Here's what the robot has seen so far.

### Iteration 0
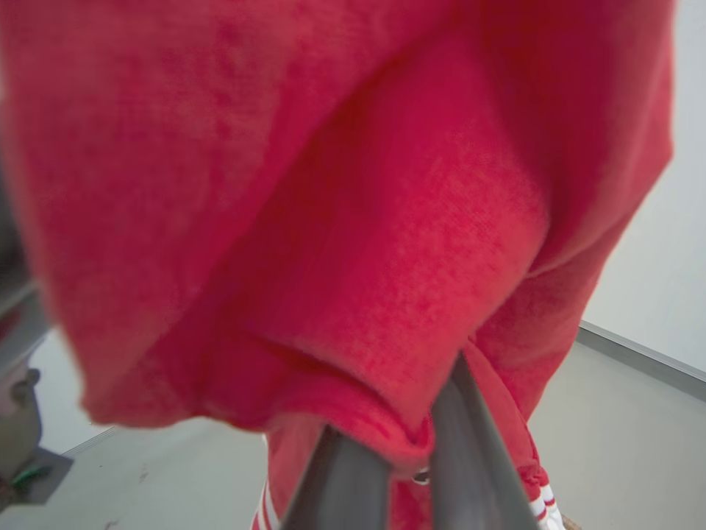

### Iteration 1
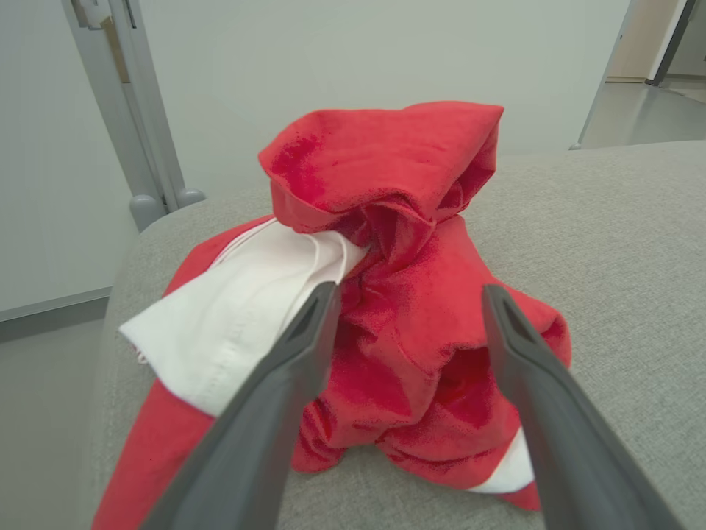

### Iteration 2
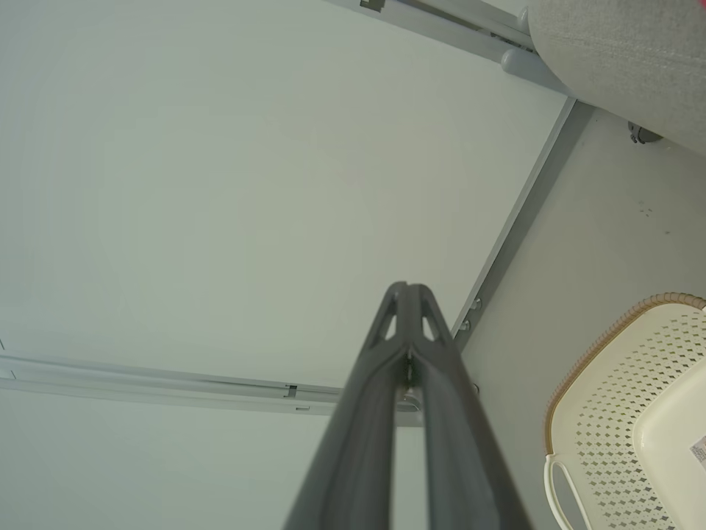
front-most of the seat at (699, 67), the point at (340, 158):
The seat at (699, 67).
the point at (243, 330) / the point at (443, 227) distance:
58.5 cm.
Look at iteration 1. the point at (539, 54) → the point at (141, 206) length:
81.4 cm.
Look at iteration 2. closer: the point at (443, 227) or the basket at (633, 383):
The basket at (633, 383).
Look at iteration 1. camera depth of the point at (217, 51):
53.2 cm.
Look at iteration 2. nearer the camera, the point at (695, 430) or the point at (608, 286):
The point at (695, 430).
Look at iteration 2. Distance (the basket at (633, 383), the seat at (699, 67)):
41.8 cm.
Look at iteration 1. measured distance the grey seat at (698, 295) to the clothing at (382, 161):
28.1 cm.
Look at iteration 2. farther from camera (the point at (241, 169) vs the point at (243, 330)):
The point at (243, 330).
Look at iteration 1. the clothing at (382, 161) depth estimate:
14.7 cm.
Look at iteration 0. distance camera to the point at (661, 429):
57.2 cm.
